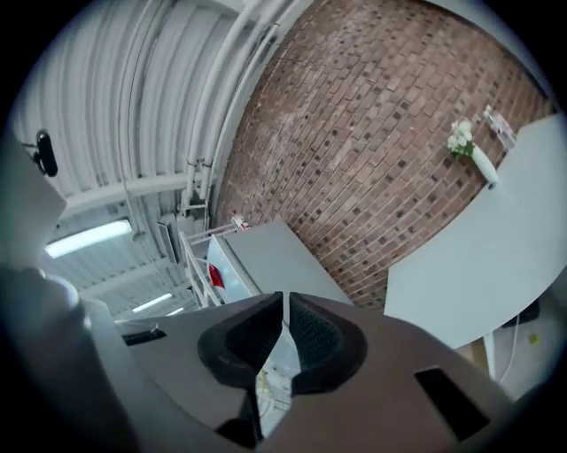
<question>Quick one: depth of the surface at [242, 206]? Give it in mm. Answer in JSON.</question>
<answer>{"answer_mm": 1450}</answer>
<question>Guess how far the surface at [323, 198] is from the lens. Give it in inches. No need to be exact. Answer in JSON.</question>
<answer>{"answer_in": 34}</answer>
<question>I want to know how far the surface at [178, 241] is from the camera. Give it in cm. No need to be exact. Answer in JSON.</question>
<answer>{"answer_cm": 194}</answer>
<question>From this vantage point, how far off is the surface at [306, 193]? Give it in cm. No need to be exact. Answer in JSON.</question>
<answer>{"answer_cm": 93}</answer>
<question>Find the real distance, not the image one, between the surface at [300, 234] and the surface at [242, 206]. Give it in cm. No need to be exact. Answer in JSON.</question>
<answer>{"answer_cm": 79}</answer>
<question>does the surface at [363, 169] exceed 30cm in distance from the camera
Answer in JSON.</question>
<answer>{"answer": true}</answer>
